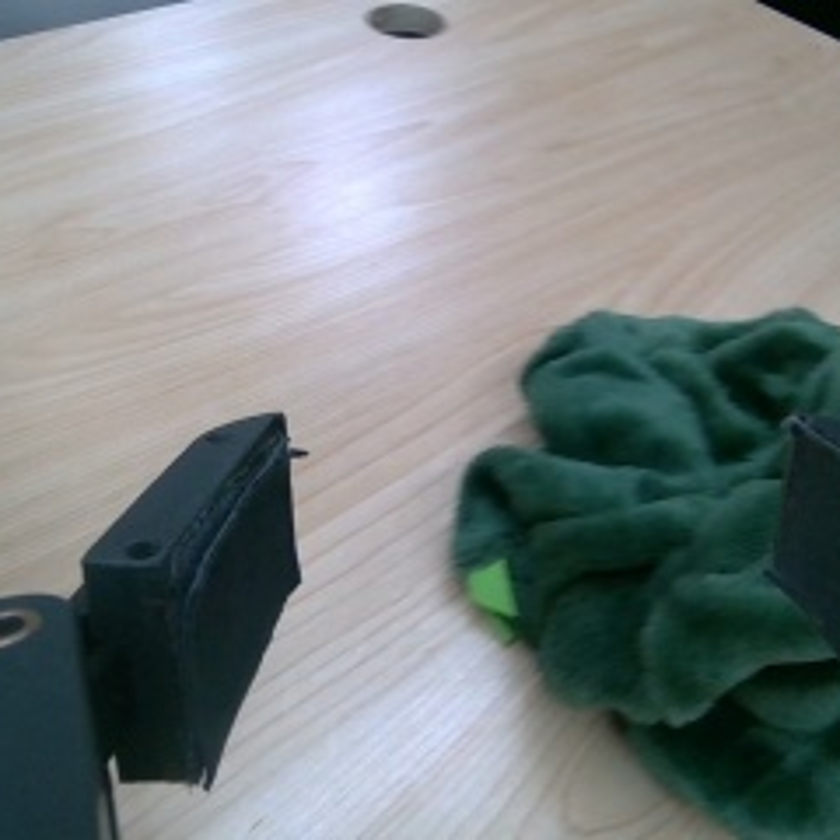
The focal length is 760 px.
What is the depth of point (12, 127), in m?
0.358
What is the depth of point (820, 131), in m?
0.430
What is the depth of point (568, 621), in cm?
19.1
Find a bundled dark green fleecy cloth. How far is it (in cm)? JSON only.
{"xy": [614, 533], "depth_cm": 18.6}
